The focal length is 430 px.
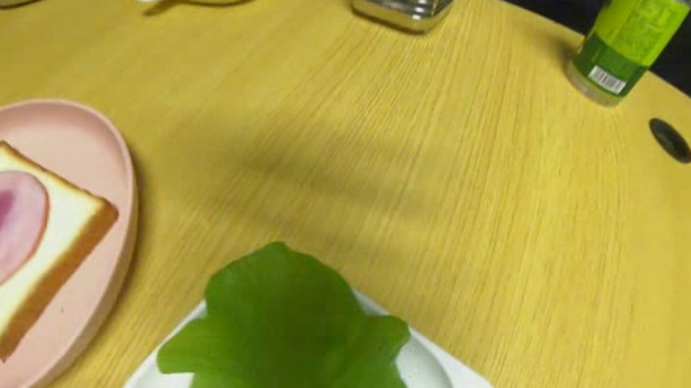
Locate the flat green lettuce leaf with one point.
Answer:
[289, 346]

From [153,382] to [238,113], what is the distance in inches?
7.62

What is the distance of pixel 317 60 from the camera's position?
310 millimetres

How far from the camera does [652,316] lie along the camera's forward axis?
213 millimetres

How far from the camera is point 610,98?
0.32m

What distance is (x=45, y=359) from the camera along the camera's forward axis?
0.490ft

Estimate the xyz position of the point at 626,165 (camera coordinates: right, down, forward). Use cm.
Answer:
(22.2, -3.6, 28.7)

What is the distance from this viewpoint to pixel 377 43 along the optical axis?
1.085 ft

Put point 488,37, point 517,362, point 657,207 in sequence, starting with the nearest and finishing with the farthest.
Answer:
point 517,362 → point 657,207 → point 488,37

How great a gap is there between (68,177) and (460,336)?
237mm

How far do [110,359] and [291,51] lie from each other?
272 mm

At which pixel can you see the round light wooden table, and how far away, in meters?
(428, 191), 0.246 meters

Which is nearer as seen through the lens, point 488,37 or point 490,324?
point 490,324

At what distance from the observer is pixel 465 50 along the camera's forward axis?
0.34 meters

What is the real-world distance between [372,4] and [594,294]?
301 mm

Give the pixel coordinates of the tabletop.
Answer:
[672, 141]

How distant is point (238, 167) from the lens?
0.799 feet

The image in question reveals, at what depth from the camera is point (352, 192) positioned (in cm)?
24.0

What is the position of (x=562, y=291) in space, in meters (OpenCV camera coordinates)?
(0.125, 0.058, 0.216)
